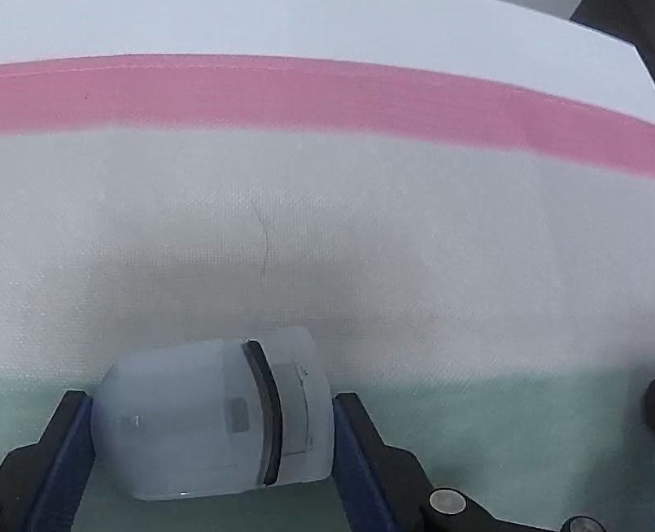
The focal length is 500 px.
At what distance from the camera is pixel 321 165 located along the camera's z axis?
148 millimetres

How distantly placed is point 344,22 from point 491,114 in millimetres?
64

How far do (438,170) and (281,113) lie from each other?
0.173 feet

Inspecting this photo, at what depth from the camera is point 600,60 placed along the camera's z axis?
211 millimetres

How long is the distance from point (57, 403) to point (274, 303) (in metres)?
0.062

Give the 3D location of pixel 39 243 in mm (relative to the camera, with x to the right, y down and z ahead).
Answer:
(-77, -7, 119)

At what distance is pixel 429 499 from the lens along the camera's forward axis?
78 millimetres

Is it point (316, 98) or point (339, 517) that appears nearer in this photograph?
point (339, 517)

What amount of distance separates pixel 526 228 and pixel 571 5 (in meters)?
0.851

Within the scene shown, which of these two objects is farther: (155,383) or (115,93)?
(115,93)

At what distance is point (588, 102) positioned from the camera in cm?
19.4

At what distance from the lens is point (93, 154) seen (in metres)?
0.132

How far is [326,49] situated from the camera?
0.166 metres

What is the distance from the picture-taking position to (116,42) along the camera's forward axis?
14.8 cm

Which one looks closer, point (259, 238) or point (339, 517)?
point (339, 517)

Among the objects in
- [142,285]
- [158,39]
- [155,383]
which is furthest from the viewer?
[158,39]

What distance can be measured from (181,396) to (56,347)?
0.132 feet

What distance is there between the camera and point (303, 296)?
132 millimetres

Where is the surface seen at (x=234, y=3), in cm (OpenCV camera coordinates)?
(-3.0, -9.7, 16.5)

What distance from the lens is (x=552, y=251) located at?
15.8cm

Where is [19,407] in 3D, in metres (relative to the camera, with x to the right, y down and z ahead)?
(-0.075, 0.036, 0.104)

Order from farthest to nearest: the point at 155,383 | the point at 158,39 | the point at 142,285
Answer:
the point at 158,39 → the point at 142,285 → the point at 155,383

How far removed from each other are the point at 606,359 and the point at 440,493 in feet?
0.340
